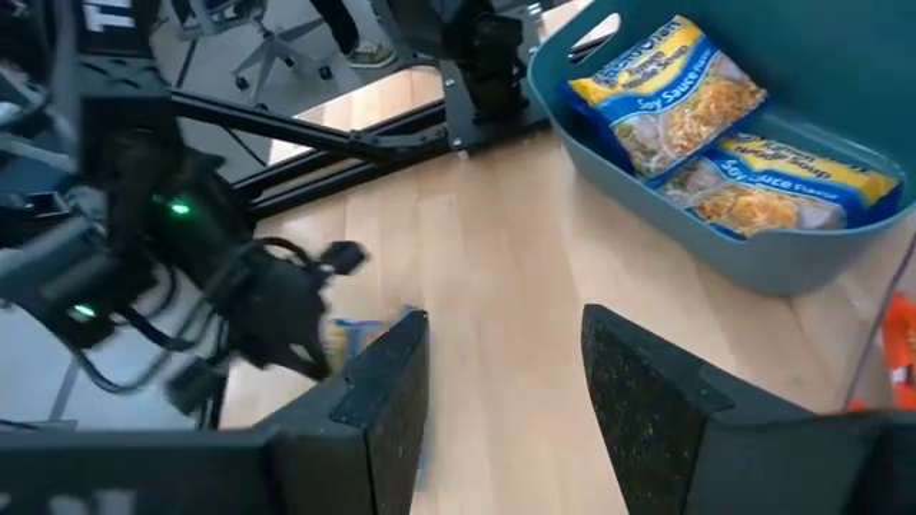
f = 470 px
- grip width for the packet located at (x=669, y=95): 12cm.
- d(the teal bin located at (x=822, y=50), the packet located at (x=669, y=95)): 11cm.
